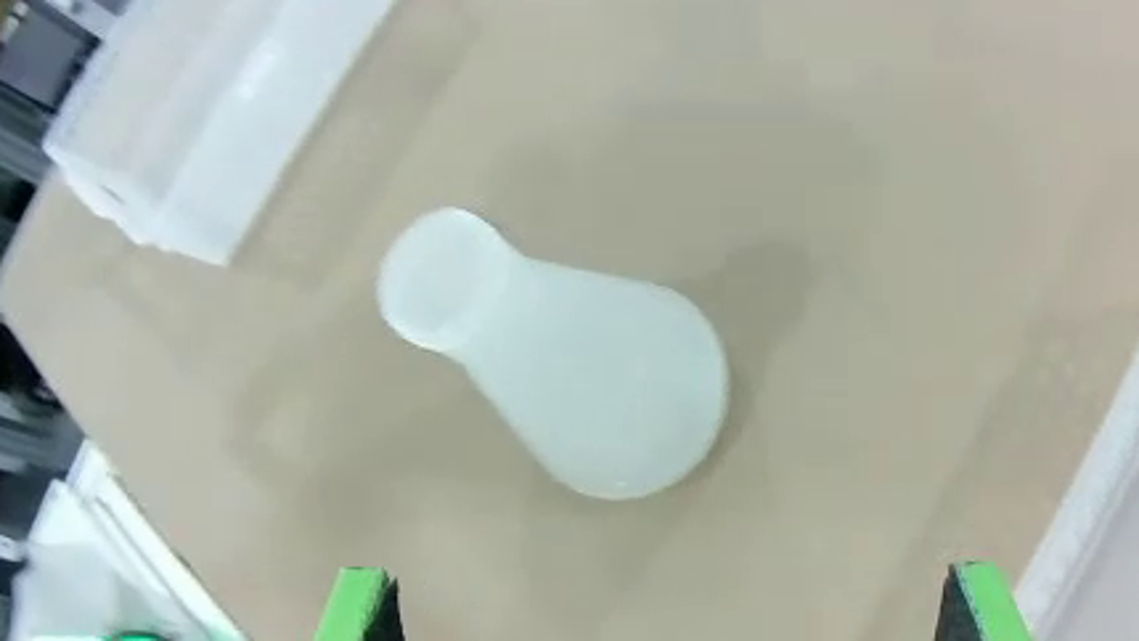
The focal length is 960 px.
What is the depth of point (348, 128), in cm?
60.0
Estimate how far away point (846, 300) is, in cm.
43.3
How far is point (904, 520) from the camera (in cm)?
39.3
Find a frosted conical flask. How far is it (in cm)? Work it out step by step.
Position in the image: (602, 372)
Endpoints: (496, 406), (616, 275)
Apparent span = sqrt((616 - 496)**2 + (406 - 275)**2) = 178 px
Real span ~ 7.2 cm
Distance from the camera = focal length * real span / apparent span = 960 * 7.2 / 178 = 38.8 cm
